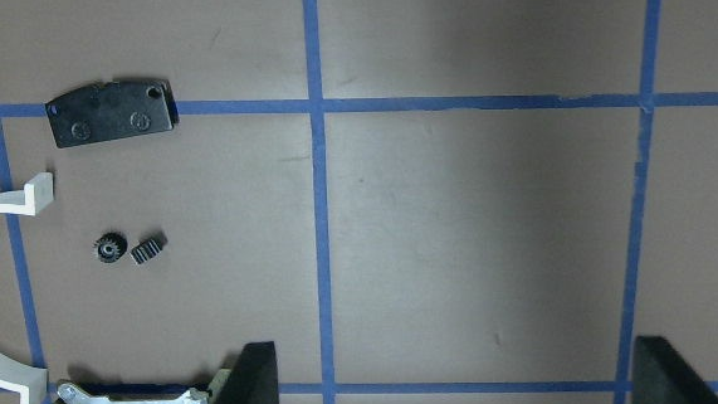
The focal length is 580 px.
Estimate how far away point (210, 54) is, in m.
0.42
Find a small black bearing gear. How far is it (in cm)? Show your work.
Pixel: (110, 247)
Opposite edges: (99, 258), (122, 235)
Span in pixels = sqrt((122 - 99)^2 + (258 - 235)^2) = 33 px
Physical span: about 2.5 cm
Distance = focal length * physical span / span in pixels = 580 * 2.5 / 33 = 43.9 cm
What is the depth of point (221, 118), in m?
0.43
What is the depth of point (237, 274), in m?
0.46
